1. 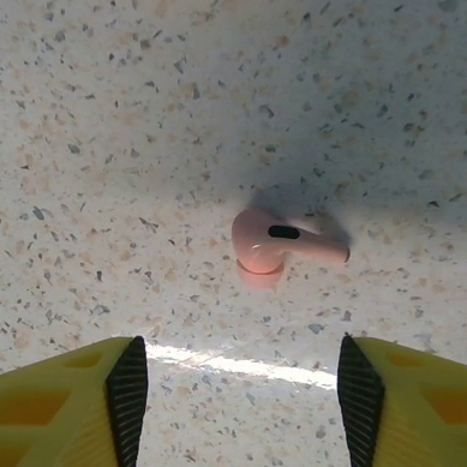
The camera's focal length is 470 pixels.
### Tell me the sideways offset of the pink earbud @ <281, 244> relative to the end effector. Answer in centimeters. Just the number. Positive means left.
-1.1

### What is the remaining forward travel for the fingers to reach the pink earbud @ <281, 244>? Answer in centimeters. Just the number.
4.1

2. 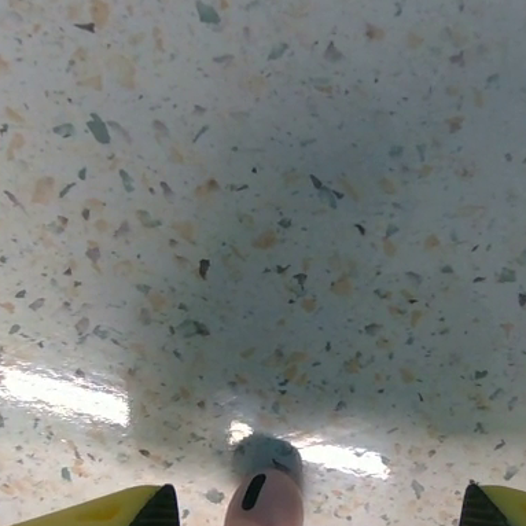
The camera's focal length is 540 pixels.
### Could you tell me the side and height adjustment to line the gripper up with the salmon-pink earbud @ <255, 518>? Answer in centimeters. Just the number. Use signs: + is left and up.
(+1.2, -0.5)

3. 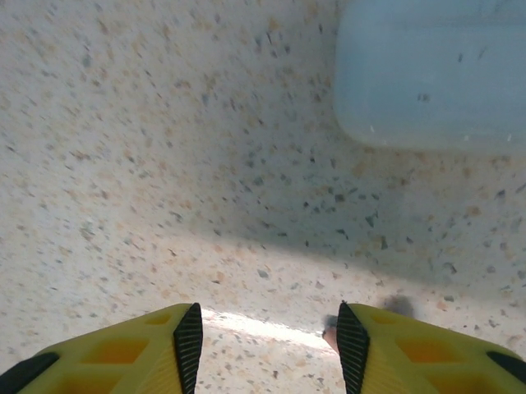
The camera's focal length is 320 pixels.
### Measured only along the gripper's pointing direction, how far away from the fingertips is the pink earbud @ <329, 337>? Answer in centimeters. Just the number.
1.6

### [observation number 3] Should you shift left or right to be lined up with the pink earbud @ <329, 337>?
right

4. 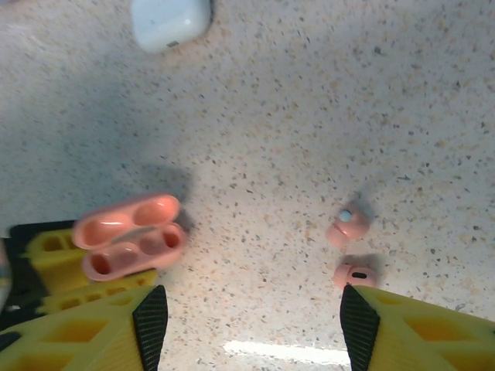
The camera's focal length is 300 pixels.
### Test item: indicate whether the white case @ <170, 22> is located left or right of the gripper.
left

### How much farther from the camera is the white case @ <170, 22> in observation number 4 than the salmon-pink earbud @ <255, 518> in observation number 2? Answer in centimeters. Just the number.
9.3

